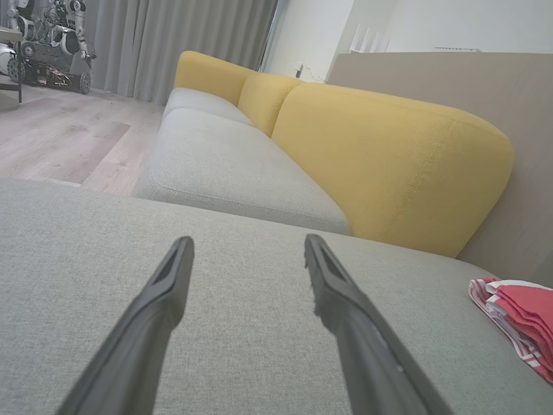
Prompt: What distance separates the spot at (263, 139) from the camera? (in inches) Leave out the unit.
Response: 52.2

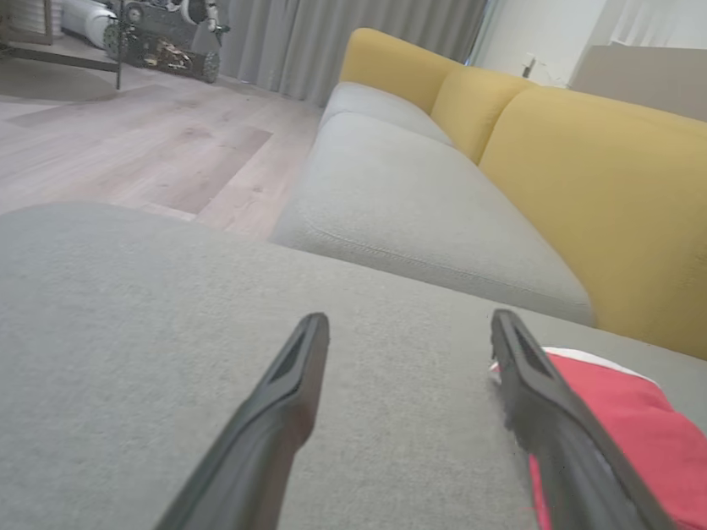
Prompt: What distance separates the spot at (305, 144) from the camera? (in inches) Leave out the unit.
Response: 93.7

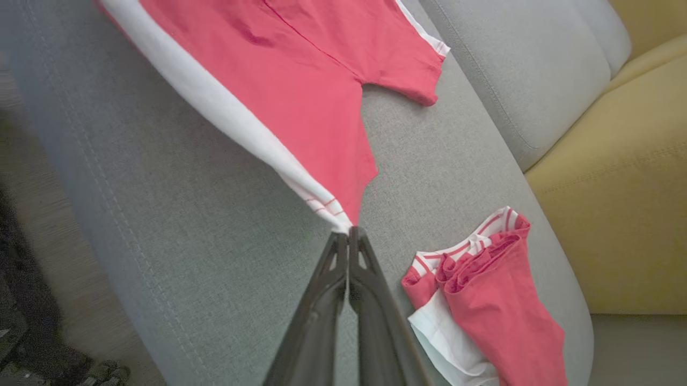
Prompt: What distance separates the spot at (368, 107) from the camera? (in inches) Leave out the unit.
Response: 10.7

